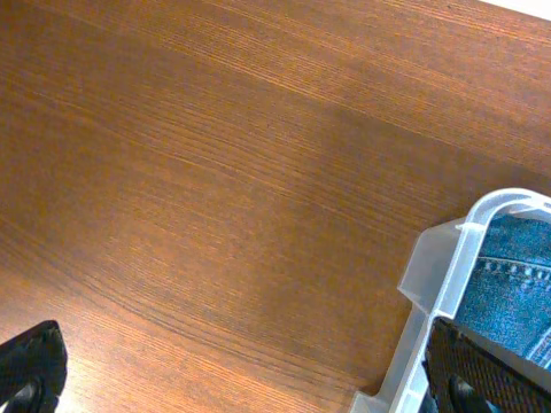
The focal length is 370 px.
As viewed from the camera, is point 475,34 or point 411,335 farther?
point 475,34

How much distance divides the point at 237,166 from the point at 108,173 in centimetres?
13.5

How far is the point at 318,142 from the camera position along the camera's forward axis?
377 mm

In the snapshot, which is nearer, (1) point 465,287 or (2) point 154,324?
(1) point 465,287

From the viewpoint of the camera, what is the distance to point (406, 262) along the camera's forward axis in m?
0.366

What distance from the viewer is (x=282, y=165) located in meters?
0.375

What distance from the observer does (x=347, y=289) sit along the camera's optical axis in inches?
14.36

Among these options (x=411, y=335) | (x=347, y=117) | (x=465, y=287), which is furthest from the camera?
(x=347, y=117)

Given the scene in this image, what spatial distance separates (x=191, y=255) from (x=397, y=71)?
0.277 meters

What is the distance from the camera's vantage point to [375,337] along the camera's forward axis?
0.361 metres

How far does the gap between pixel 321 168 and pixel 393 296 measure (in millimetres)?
141

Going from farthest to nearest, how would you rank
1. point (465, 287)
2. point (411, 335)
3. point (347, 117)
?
1. point (347, 117)
2. point (411, 335)
3. point (465, 287)

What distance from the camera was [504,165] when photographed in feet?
1.224

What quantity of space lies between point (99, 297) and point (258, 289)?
0.533ft

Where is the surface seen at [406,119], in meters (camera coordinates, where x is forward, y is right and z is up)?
(0.378, 0.129, 0.086)

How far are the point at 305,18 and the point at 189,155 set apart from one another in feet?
0.609

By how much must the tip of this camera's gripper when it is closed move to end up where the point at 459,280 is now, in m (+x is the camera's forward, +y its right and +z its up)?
(0.136, 0.118, -0.011)

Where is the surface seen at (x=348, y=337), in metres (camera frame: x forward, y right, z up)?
(0.361, 0.069, -0.126)

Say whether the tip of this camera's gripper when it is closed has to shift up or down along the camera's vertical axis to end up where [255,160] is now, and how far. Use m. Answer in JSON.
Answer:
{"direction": "up", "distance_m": 0.081}

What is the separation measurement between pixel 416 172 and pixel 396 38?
0.138m

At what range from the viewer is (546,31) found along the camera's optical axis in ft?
1.258

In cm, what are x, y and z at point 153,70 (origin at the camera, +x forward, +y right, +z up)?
(38.5, -13.0, 14.4)

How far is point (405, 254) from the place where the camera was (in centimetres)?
36.7

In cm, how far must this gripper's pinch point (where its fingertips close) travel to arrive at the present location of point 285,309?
27.7

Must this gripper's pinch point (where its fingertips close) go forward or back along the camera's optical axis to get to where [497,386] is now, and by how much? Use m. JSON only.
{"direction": "back", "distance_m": 0.022}

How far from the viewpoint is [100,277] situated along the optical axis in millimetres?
367

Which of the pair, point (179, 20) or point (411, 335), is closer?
point (411, 335)
